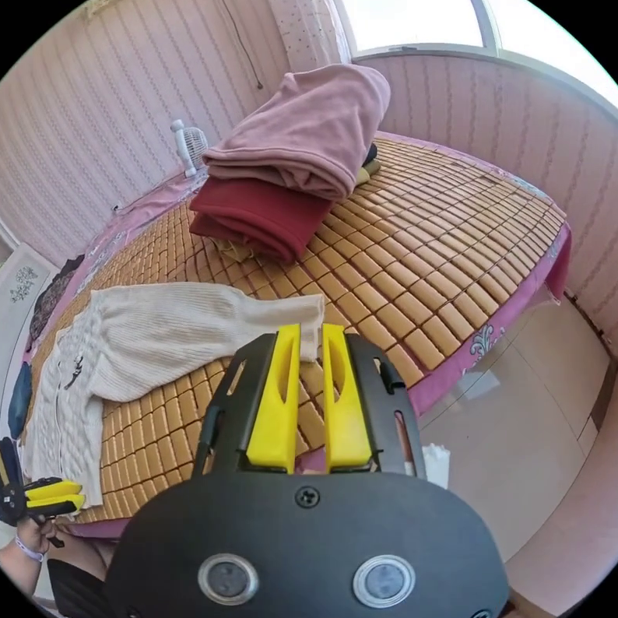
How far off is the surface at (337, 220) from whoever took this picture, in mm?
358 millimeters

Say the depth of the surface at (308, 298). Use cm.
26.2 centimeters

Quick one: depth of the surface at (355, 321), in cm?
24.2 centimeters

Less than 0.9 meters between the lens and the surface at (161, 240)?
yes

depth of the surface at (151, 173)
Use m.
1.341 meters

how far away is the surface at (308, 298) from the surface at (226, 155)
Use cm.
27.9 centimeters

